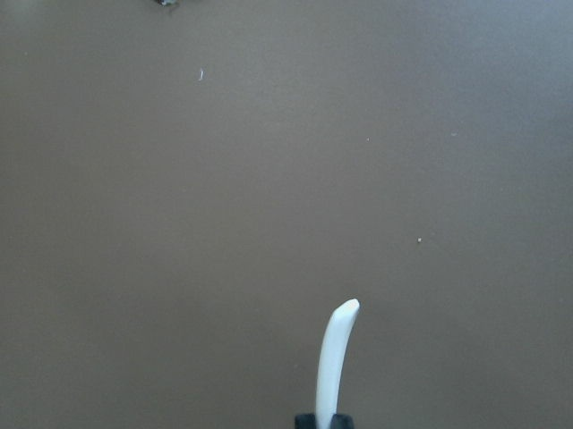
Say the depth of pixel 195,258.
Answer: 29.2 cm.
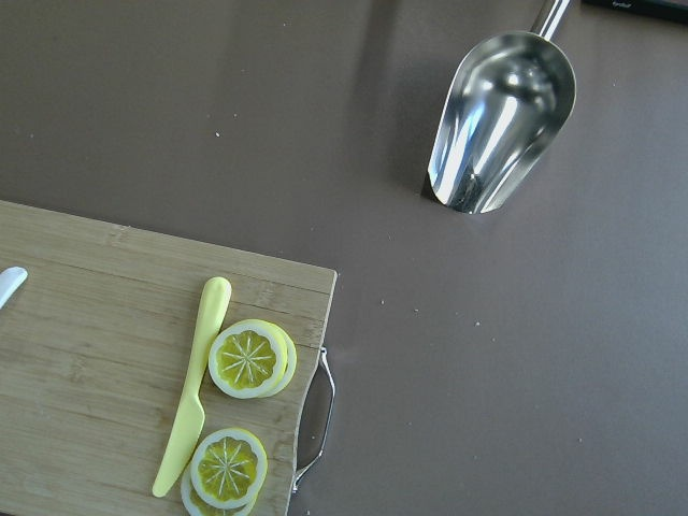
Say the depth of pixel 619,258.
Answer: 42.3 cm.
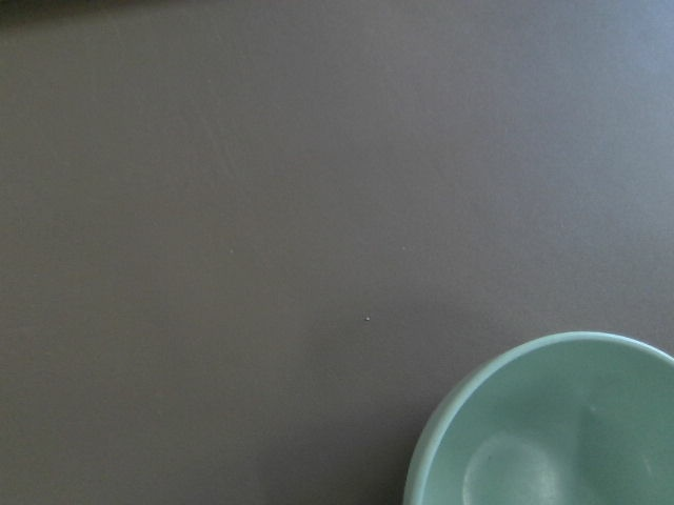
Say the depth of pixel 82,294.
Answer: 20.0 cm.
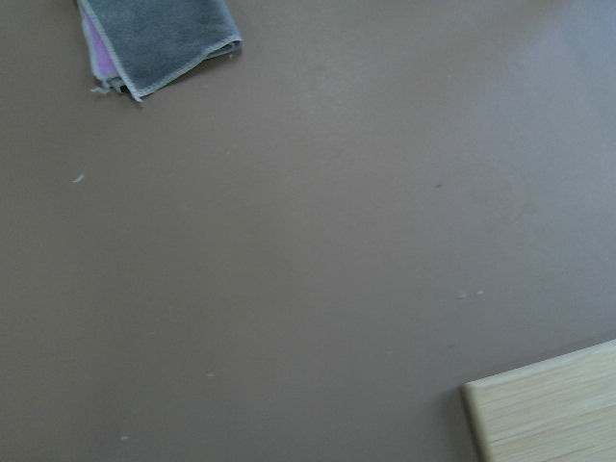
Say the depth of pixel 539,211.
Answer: 37.6 cm.
